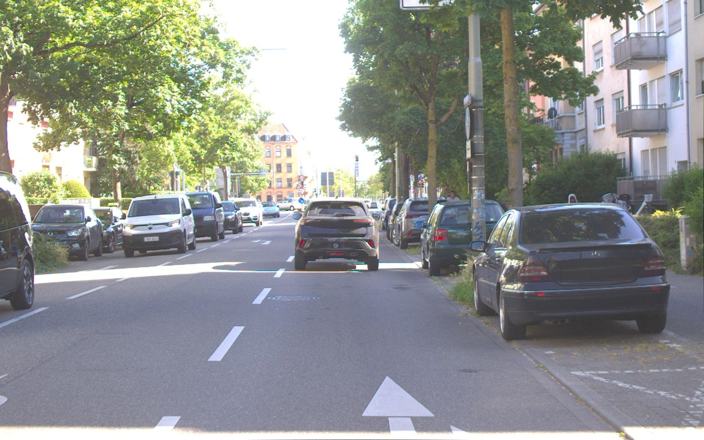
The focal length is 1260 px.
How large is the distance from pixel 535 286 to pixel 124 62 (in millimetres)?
23541

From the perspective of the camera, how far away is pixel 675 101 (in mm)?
49508

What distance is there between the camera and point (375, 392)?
32.3ft

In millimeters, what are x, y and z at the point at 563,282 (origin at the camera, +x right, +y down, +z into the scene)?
(2093, 657, 12328)

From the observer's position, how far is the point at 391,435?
26.6 feet

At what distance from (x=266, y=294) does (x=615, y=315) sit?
312 inches

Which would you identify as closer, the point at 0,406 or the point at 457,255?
the point at 0,406

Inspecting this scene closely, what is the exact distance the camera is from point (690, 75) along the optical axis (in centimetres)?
4704

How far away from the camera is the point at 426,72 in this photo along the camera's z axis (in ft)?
114

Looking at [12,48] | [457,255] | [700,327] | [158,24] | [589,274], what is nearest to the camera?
[589,274]

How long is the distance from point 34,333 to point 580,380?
6745 millimetres

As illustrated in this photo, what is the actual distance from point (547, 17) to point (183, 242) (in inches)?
481

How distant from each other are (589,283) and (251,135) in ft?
222

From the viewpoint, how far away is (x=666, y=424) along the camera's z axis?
8457 millimetres

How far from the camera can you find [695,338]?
42.2ft

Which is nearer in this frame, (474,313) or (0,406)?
(0,406)

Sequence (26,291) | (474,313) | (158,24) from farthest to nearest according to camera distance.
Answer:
(158,24) → (26,291) → (474,313)

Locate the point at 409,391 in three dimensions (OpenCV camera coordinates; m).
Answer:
(0.46, 1.37, 9.82)

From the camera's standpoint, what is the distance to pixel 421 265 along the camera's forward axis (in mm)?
27760

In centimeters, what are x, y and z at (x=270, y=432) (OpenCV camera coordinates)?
(-52, 141, 826)

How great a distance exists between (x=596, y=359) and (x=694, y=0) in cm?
3725

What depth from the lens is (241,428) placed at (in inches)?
326

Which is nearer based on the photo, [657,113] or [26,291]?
[26,291]
